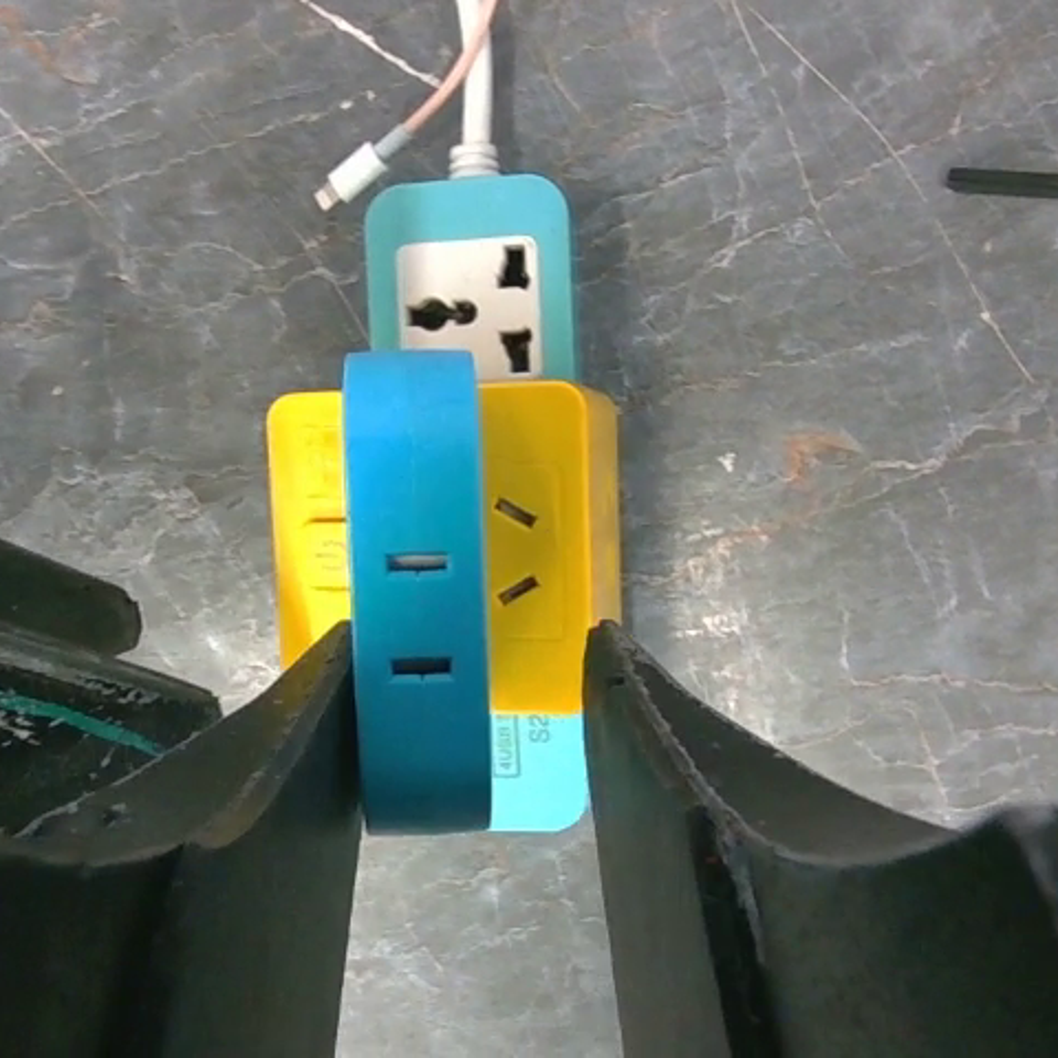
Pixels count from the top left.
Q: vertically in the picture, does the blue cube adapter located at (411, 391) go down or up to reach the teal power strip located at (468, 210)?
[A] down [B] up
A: B
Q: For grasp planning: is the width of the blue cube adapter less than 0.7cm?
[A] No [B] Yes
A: A
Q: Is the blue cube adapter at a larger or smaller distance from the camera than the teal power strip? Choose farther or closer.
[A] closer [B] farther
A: A
